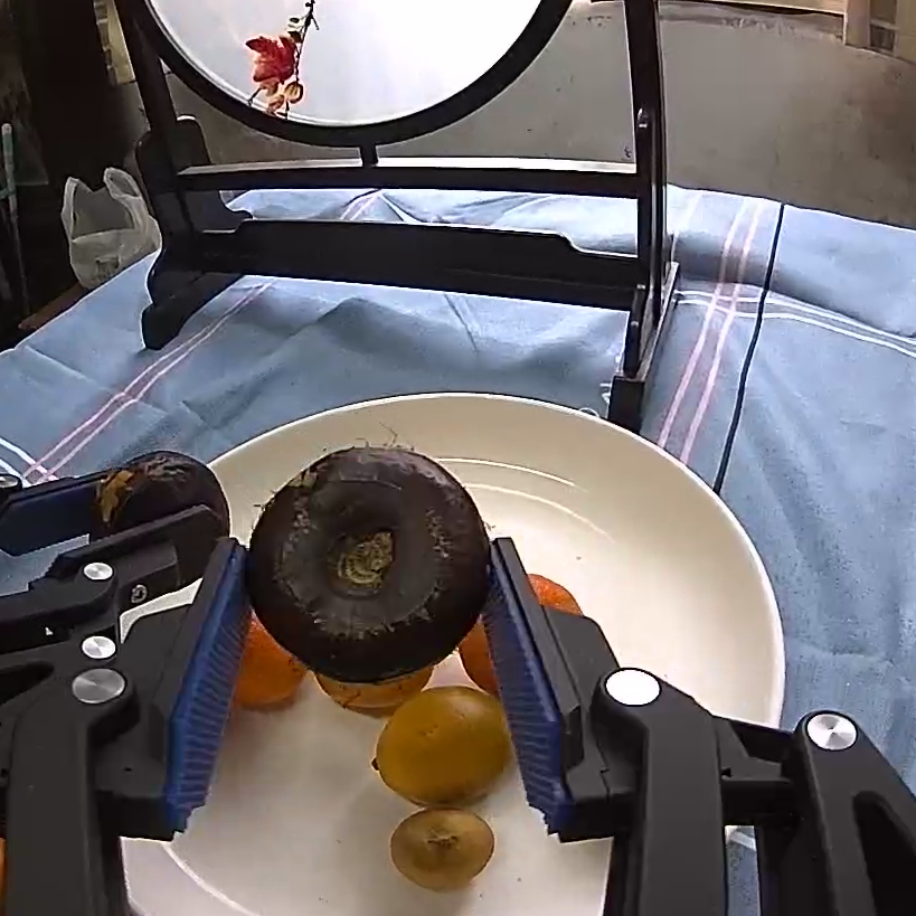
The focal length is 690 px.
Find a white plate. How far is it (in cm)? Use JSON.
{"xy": [280, 890], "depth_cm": 16.8}
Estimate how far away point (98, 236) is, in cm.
120.9
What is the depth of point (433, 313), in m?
0.448
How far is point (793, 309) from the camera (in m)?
0.374
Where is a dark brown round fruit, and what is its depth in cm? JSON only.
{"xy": [366, 567], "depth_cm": 10.9}
